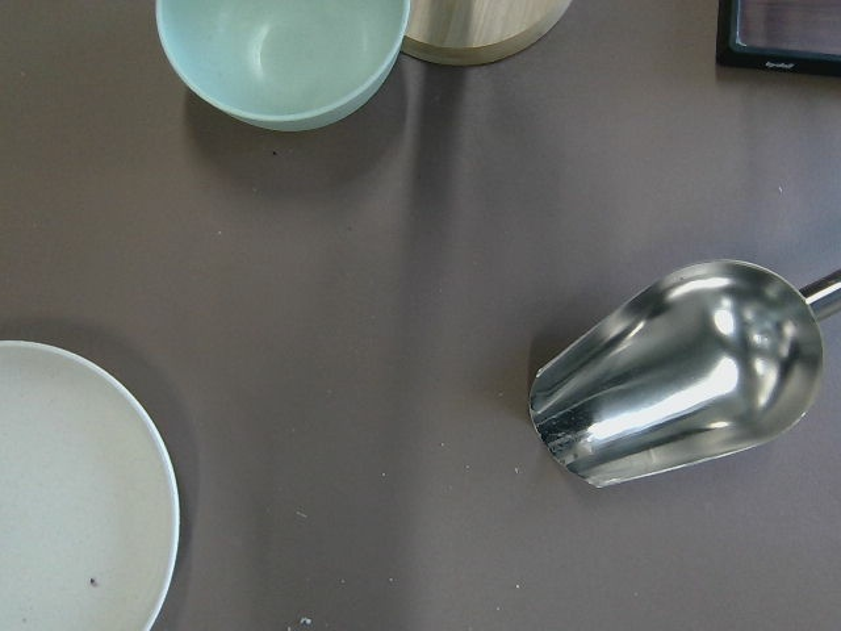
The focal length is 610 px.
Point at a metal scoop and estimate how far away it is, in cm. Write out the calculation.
Location: (678, 371)
Edge pixels: (667, 277), (716, 458)
Span in the image = √((716 - 667)² + (458 - 277)²) = 188 px
Real span ≈ 9.9 cm
Distance = focal length × real span / span in the image = 610 × 9.9 / 188 = 32.1 cm
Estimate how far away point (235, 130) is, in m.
0.37
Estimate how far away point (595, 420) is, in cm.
33.2
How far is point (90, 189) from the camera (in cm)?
37.0
